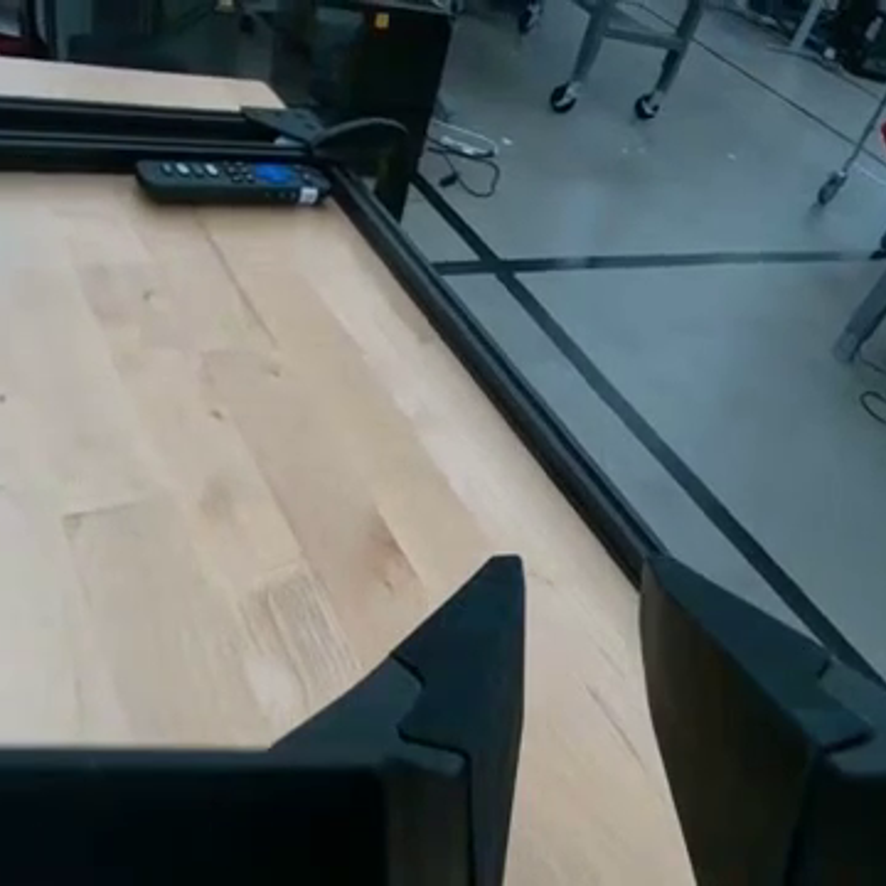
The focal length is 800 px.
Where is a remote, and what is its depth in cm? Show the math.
Pixel: (237, 183)
Opposite edges: (138, 181), (328, 184)
Size in pixels = sqrt((328 - 138)**2 + (184 - 181)**2) = 190 px
Actual size ~ 13.6 cm
Distance from the camera = focal length * actual size / size in pixels = 800 * 13.6 / 190 = 57.3 cm
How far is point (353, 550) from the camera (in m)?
0.392
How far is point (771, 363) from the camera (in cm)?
253.0
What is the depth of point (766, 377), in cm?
245.1
